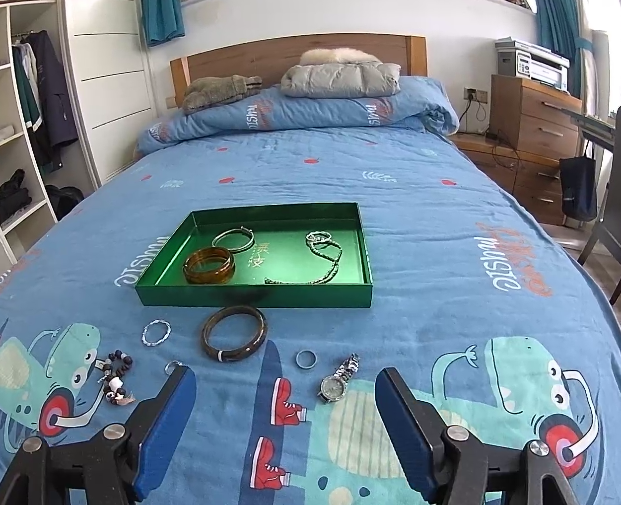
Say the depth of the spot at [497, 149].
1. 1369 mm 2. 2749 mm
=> 1
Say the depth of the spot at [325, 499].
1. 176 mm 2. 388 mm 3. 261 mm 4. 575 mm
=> 1
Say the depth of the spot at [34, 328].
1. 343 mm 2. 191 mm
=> 1
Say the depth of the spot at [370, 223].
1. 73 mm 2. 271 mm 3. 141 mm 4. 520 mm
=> 4
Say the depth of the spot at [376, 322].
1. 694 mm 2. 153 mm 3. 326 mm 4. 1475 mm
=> 3
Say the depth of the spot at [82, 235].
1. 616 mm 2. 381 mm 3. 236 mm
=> 1
